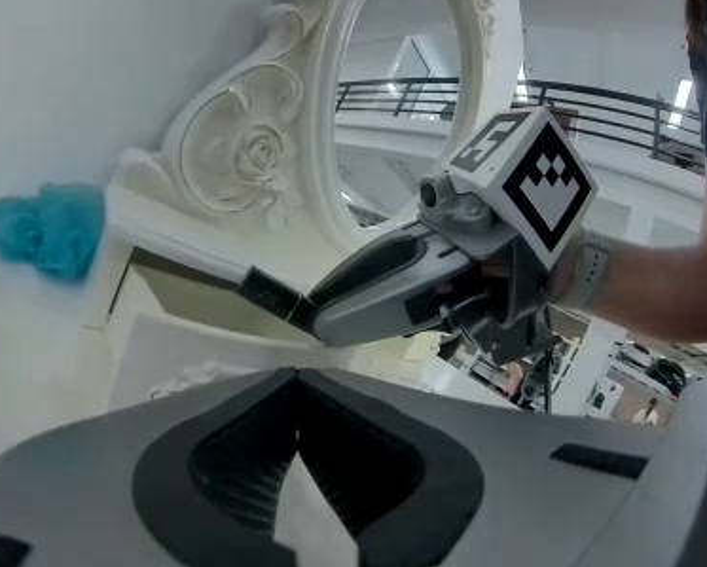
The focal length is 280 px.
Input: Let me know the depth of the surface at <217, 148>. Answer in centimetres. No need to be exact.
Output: 25 cm
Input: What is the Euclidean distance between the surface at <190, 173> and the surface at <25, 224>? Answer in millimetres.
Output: 159 mm
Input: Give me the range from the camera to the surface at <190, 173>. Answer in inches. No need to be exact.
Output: 9 in
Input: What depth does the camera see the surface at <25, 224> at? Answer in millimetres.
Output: 134 mm
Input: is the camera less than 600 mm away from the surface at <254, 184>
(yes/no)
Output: Yes
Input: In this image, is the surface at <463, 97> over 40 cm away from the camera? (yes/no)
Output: Yes
